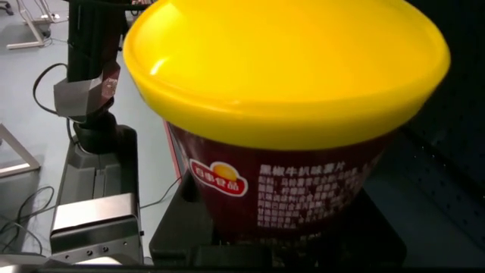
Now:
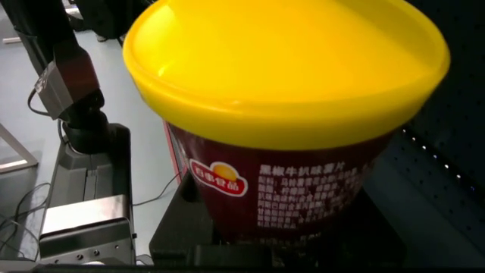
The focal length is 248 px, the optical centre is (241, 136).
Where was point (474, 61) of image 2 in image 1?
[467, 63]
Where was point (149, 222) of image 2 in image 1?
[150, 223]
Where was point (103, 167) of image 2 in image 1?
[111, 167]
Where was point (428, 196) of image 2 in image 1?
[426, 193]
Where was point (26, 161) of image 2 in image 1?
[28, 165]
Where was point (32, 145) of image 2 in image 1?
[35, 148]
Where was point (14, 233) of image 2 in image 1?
[15, 236]
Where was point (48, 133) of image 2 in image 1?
[51, 137]
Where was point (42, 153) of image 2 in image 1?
[45, 157]
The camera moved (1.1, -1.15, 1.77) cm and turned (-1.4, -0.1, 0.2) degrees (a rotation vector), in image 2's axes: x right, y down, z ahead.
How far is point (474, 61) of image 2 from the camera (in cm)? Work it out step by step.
In image 1: (467, 63)
Lens distortion: small
Without the rotation = (467, 63) rotated by (1.4, 0.1, -0.2) degrees = (469, 55)
Shift in y = 55 - 61 = -6 px, too small to triangulate
Depth: about 28.7 cm
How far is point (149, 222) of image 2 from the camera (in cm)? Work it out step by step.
In image 1: (150, 223)
Lens distortion: small
Without the rotation = (150, 223) rotated by (1.4, 0.1, -0.2) degrees = (152, 217)
Shift in y = 217 - 222 = -5 px, too small to triangulate
Depth: about 130.5 cm
